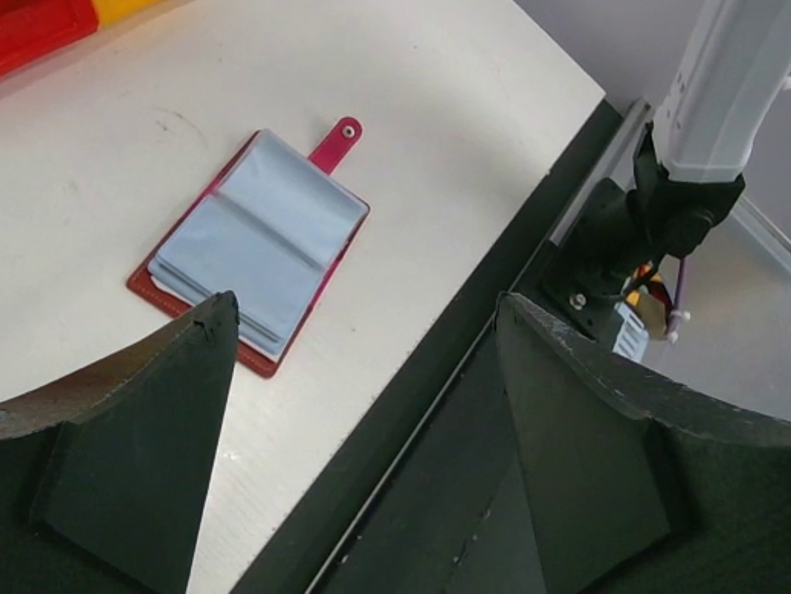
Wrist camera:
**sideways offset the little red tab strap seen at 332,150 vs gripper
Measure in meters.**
That's 0.029 m left.

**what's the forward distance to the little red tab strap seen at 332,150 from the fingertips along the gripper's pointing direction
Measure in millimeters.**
Close to 264 mm.

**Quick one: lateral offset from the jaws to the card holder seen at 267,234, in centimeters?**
6.8 cm left, more or less.

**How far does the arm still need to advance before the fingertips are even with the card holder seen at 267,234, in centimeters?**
17.4 cm or so.

